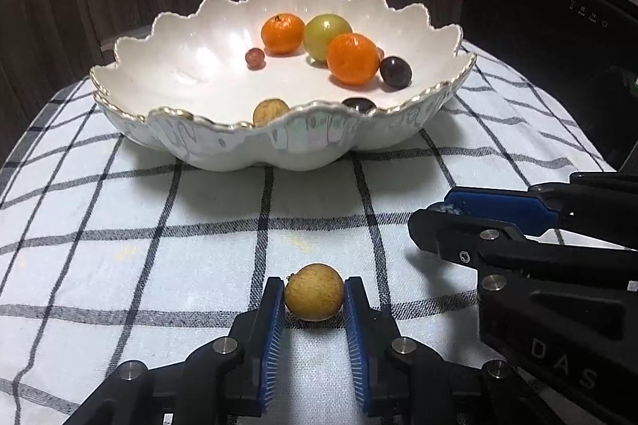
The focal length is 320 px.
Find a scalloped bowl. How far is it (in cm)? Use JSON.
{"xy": [236, 149], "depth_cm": 14.2}
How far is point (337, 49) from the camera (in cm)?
23.1
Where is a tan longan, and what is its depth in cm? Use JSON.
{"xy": [312, 293], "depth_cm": 11.1}
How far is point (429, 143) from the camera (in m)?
0.21
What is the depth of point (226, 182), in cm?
19.2
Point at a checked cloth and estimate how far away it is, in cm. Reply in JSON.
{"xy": [86, 248], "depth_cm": 15.6}
